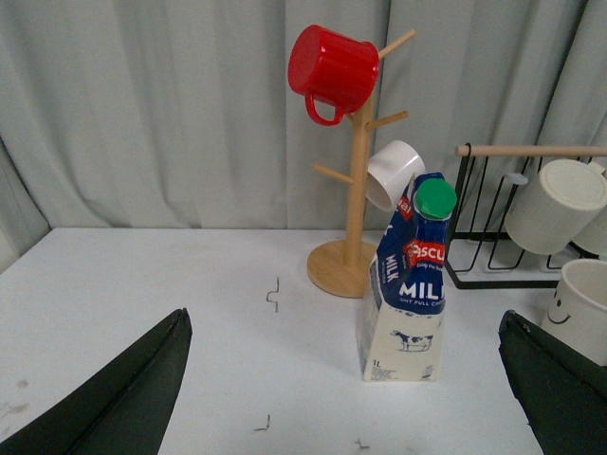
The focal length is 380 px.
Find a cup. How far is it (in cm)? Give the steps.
Pixel: (334, 68)
Endpoints: (315, 121), (344, 36)
Size in pixels = √((344 − 315)² + (121 − 36)²) = 90 px
Real size ≈ 8.2 cm
Depth = focal length × real size / size in pixels = 380 × 8.2 / 90 = 34.6 cm
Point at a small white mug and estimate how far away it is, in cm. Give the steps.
Pixel: (393, 166)
Endpoints: (369, 200), (412, 147)
Size in pixels = √((412 − 369)² + (200 − 147)²) = 68 px
Real size ≈ 8.9 cm
Depth = focal length × real size / size in pixels = 380 × 8.9 / 68 = 49.7 cm
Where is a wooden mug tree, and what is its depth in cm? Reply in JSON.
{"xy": [338, 264], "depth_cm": 52.8}
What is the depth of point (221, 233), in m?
0.632
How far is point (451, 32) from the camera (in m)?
0.455
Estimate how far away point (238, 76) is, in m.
0.477
